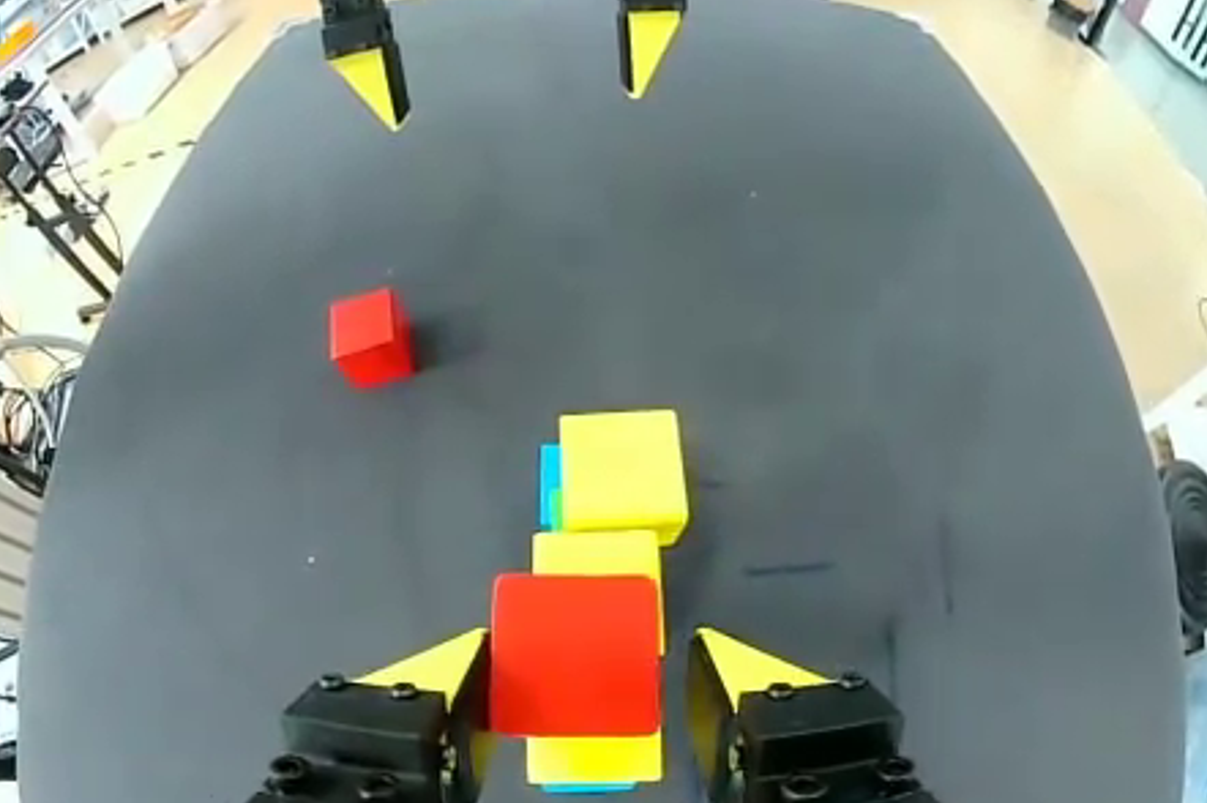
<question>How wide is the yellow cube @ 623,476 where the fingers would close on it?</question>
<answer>2.9 centimeters</answer>
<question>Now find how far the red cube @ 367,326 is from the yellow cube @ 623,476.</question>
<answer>15.2 centimeters</answer>
